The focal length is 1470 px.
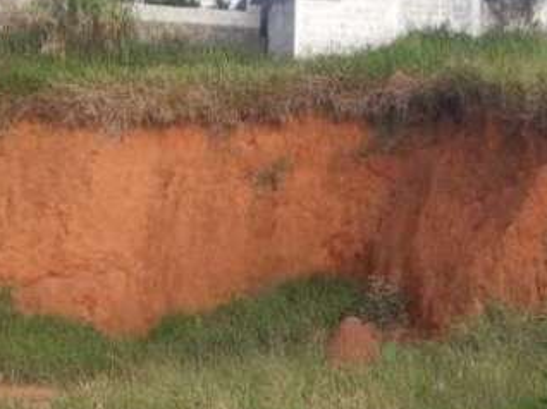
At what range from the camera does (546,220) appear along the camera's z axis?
1377cm

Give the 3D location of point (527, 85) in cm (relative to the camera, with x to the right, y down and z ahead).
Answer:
(246, -116, 1424)

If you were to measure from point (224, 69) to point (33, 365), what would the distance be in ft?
13.9

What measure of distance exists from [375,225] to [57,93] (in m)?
3.83

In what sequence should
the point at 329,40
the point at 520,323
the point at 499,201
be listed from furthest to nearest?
the point at 329,40
the point at 499,201
the point at 520,323

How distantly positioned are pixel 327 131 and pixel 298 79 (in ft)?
2.21

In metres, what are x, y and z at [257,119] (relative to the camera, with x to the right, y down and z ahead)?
(-0.18, -0.95, 16.53)

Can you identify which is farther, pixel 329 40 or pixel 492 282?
pixel 329 40

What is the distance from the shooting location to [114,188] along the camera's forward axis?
1643cm

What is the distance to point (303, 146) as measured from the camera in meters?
16.4

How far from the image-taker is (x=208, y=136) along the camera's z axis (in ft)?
54.5

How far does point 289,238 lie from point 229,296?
0.93m

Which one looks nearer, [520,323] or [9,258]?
[520,323]

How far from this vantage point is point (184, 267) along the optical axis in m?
16.3

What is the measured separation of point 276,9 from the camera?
778 inches

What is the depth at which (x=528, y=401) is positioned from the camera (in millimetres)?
8760

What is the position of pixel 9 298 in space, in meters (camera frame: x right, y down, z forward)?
(-2.82, 1.00, 15.84)

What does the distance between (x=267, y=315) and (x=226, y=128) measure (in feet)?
7.92

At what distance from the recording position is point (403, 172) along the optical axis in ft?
52.5

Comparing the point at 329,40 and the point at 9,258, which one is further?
the point at 329,40

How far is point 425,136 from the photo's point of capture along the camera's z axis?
15.9 meters

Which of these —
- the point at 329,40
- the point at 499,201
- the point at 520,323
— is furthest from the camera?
the point at 329,40

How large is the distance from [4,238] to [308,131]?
3556 mm
